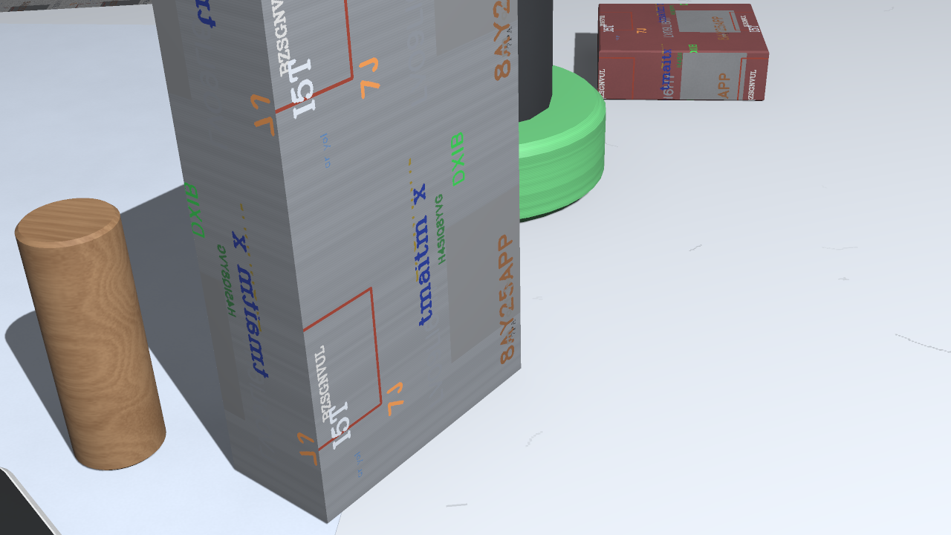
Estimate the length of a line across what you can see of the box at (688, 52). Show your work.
Actual span ≈ 8.3 cm
Opposite edges: (597, 52), (768, 52)
Apparent span = 768 − 597 = 171 px
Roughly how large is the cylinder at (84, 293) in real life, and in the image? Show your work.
Actual span ≈ 8.2 cm
Opposite edges: (61, 200), (128, 466)
Apparent span = √((128 − 61)² + (466 − 200)²) = 274 px
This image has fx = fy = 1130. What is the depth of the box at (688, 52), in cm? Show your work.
Distance from the camera = focal length × actual span / apparent span = 1130 × 8.3 / 171 = 54.8 cm
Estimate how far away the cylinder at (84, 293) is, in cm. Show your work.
Distance from the camera = focal length × actual span / apparent span = 1130 × 8.2 / 274 = 33.8 cm
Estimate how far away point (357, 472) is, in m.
0.319
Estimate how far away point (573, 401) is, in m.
0.361
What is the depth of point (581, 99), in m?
0.483
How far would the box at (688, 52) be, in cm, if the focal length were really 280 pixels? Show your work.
Distance from the camera = focal length × actual span / apparent span = 280 × 8.3 / 171 = 13.6 cm
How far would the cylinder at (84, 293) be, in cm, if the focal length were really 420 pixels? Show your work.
Distance from the camera = focal length × actual span / apparent span = 420 × 8.2 / 274 = 12.6 cm
